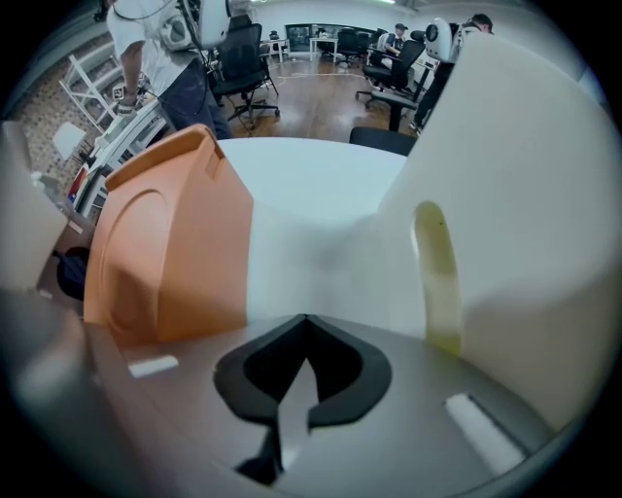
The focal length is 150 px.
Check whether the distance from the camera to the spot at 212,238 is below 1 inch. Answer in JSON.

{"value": false}

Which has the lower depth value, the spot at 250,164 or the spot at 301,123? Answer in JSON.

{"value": "spot at 250,164"}

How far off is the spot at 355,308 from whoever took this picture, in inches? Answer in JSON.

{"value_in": 4.4}

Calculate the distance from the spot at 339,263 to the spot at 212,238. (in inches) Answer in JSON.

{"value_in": 3.9}

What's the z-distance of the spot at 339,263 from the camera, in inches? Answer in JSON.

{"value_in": 4.9}

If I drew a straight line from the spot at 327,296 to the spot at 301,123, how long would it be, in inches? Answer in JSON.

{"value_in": 74.3}

